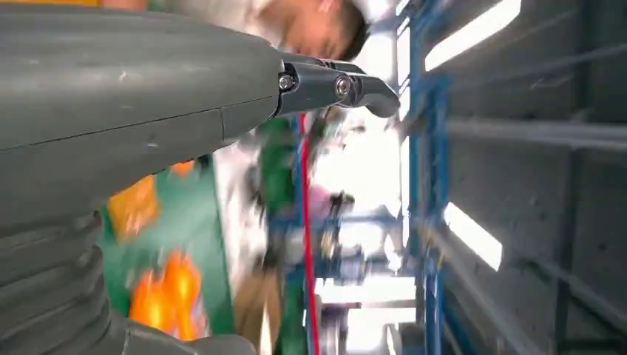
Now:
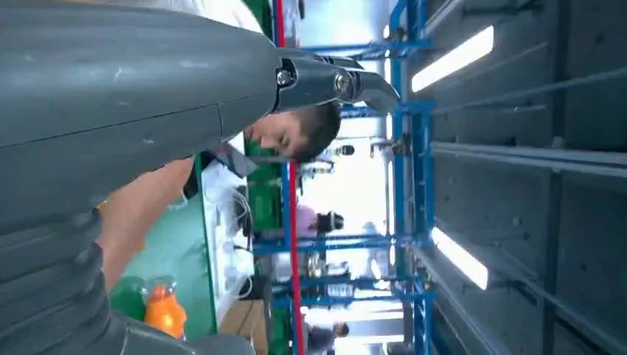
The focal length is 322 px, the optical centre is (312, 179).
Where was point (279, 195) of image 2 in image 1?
[291, 174]
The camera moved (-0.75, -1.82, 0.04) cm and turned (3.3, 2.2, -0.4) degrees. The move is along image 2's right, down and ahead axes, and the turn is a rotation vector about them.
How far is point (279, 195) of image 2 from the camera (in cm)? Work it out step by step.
In image 1: (291, 174)
Lens distortion: small
Corrected for the turn = (291, 174) rotated by (-3.3, -2.2, 0.4) degrees = (278, 192)
Shift in y = 192 − 195 = -3 px, too small to triangulate
Estimated depth ≈ 276.9 cm
